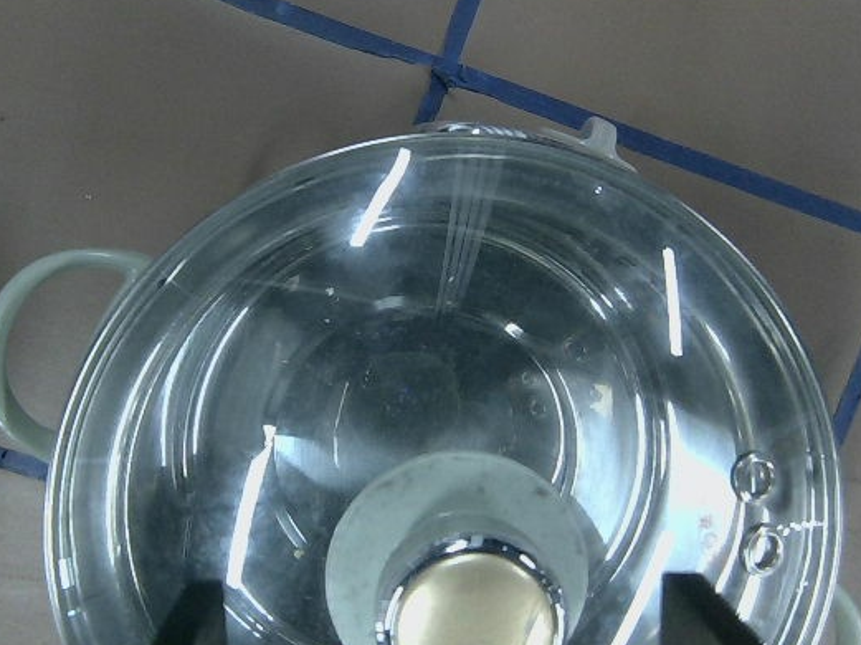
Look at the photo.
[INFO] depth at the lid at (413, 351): 28.2 cm
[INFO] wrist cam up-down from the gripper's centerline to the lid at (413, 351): 3.2 cm up
